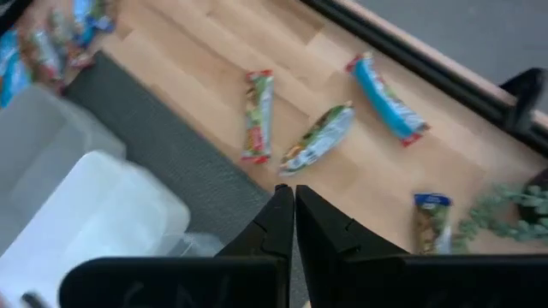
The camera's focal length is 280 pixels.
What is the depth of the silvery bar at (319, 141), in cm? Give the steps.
Real size ≈ 3.5 cm
Edge pixels: (308, 130), (328, 150)
Size in pixels = √((328 − 308)² + (150 − 130)²) = 28 px
Distance = focal length × real size ÷ size in pixels = 280 × 3.5 ÷ 28 = 35.0 cm
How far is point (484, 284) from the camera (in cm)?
3.6
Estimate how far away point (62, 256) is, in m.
0.387
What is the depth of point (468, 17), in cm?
121.1
